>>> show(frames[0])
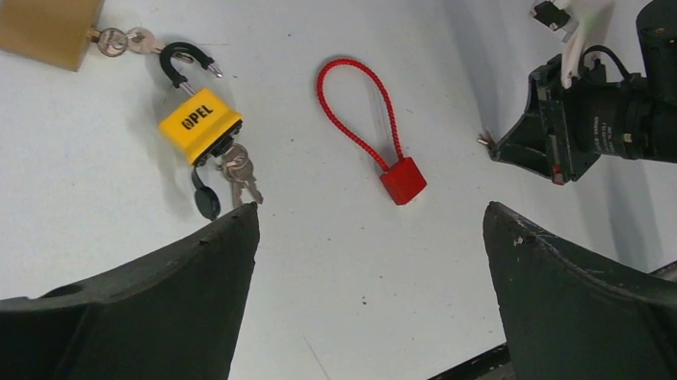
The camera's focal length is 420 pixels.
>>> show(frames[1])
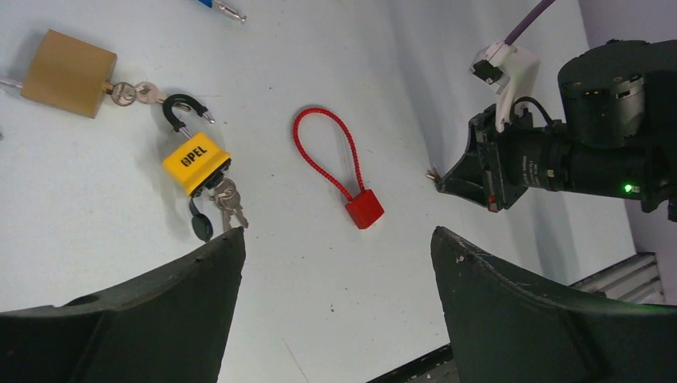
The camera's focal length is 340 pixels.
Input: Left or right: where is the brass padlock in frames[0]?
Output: Left.
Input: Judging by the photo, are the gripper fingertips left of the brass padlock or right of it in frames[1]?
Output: Right.
